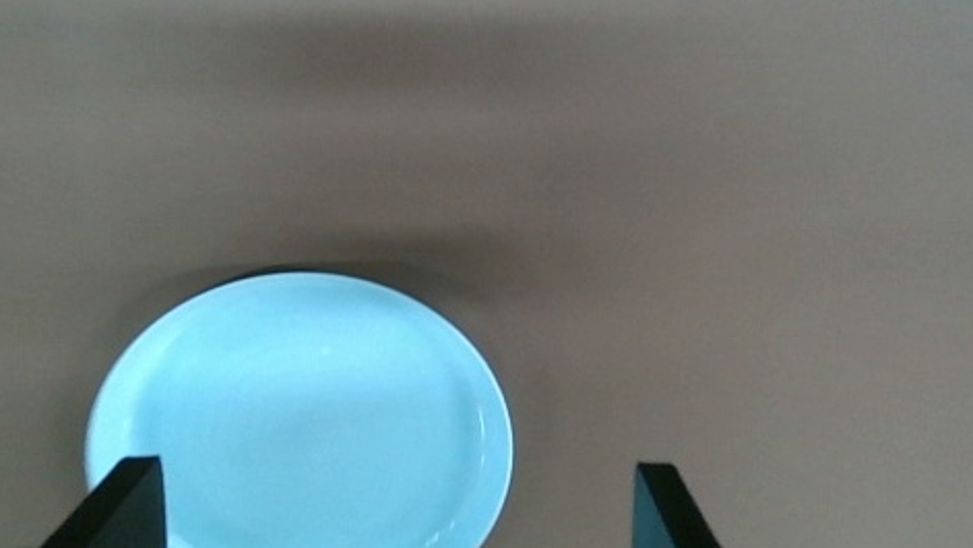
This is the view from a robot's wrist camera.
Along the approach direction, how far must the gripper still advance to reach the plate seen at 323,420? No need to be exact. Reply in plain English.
The plate seen at 323,420 lies ahead of the gripper tips, along the gripper axis, by 19 cm.
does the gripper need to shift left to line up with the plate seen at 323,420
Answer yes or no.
yes
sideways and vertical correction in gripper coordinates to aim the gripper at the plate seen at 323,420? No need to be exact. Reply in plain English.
To center the plate seen at 323,420 on the tool axis, the gripper moves 5 cm left and 7 cm down.
